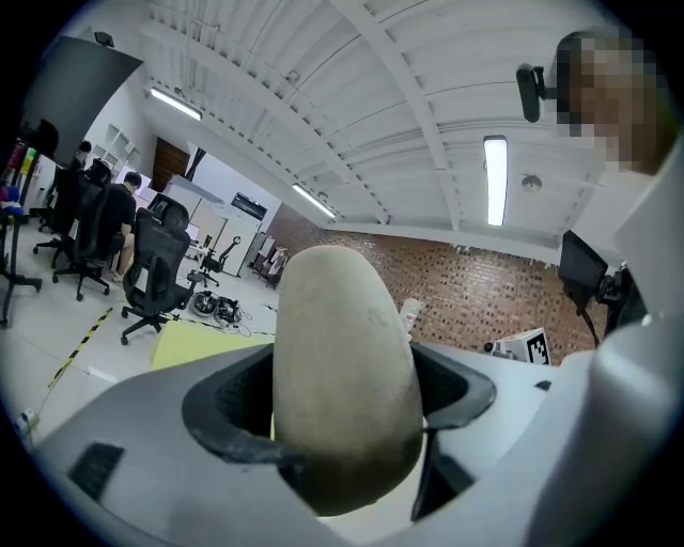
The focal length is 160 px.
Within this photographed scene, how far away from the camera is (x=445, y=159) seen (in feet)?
4.686

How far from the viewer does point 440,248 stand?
8.116ft

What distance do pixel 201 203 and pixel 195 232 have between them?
2.351 meters

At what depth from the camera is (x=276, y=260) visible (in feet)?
17.027

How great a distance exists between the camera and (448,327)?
1.995m

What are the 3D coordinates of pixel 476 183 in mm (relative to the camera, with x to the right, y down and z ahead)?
(1683, -1076, 1544)

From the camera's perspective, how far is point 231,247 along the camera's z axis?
285.7 cm

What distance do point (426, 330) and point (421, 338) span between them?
13.9 cm

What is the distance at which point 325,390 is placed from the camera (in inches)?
2.80

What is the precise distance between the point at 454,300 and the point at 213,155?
17.536ft

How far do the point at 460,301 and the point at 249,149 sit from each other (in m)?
4.701

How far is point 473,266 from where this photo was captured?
2031mm

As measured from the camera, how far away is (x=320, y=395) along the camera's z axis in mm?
71

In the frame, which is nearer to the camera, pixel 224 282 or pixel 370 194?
pixel 370 194

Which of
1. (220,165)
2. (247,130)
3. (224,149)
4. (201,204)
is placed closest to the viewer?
(247,130)

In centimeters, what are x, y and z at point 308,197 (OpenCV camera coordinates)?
(-69.9, -149.2, 316.6)

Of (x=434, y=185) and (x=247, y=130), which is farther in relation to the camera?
(x=247, y=130)
